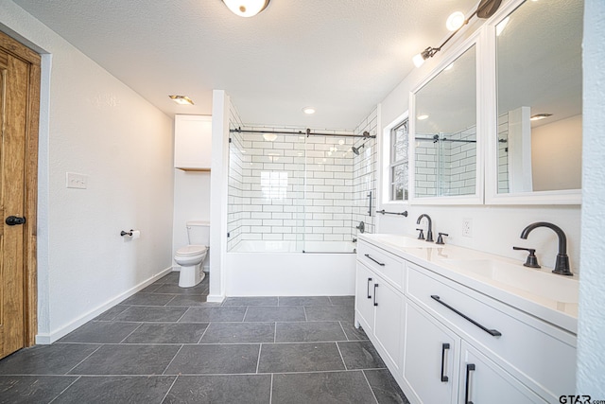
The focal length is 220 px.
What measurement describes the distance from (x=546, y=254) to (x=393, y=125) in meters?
1.82

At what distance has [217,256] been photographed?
8.22 feet

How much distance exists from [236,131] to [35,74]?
5.34 feet

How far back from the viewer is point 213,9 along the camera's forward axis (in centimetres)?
143

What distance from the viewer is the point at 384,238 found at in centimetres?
188

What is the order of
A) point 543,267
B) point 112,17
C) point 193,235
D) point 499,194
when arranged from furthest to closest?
point 193,235, point 112,17, point 499,194, point 543,267

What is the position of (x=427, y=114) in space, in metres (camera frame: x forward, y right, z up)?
(1.81, 1.03, 0.72)

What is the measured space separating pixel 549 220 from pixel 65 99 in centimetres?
328

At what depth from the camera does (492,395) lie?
2.48 ft

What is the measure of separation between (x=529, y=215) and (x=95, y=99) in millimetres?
3357

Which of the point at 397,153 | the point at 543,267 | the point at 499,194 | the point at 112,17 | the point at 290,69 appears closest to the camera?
the point at 543,267

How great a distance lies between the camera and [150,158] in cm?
295

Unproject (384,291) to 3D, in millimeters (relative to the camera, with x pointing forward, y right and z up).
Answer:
(1508, 561, -616)

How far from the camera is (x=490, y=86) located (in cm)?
123

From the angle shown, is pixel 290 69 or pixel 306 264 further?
pixel 306 264

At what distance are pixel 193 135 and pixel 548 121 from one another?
3.50 meters

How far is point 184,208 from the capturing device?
3525 millimetres

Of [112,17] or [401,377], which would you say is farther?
[112,17]

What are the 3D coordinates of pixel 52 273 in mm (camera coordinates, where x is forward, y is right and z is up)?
(1721, -1958, -563)

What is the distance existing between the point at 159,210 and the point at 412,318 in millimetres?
3334

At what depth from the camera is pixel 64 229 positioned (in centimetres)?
181

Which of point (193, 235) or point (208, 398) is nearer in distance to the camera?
point (208, 398)

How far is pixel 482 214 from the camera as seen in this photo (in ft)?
4.24
